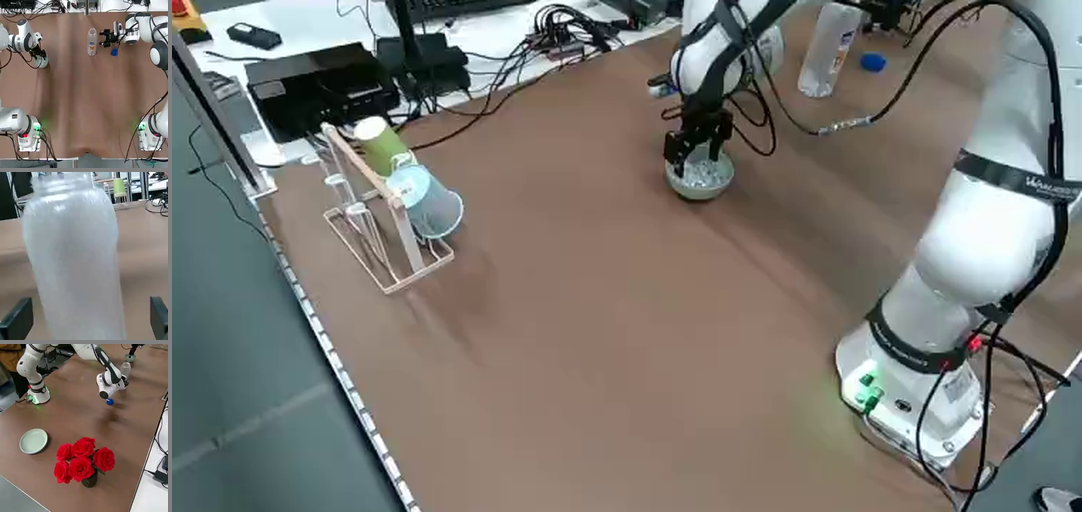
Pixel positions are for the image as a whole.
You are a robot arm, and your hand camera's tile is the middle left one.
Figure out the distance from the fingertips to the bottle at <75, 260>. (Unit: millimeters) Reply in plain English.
The gap between the jaw tips and the bottle at <75, 260> is about 34 mm.
